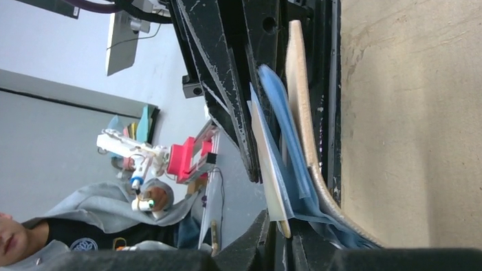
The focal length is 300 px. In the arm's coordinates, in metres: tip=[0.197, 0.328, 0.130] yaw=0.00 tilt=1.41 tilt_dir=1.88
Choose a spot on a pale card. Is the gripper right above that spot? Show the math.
Pale card: pixel (269, 166)
Going straight down, the gripper lands at: (441, 221)
Offset right in the picture ≈ 0.028 m, ignoring height (the point only appears left of the landing spot because of the viewpoint)
Offset up in the picture ≈ 0.007 m
Picture right, in the arm's axes = (cos(yaw), sin(yaw)) = (cos(0.00), sin(0.00)) = (1.000, 0.000)
Picture up, in the arm's axes = (-sin(yaw), cos(yaw)) = (0.000, 1.000)
Move = offset right * picture right + offset up * picture up = 0.028 * (1.000, 0.000) + 0.007 * (0.000, 1.000) = (0.028, 0.007) m
New position = tip + move = (0.197, 0.328) + (0.028, 0.007) = (0.225, 0.335) m
Length of the move = sqrt(0.028^2 + 0.007^2) = 0.029 m
Lined up (within 0.02 m)? 0.029 >= 0.02, so no
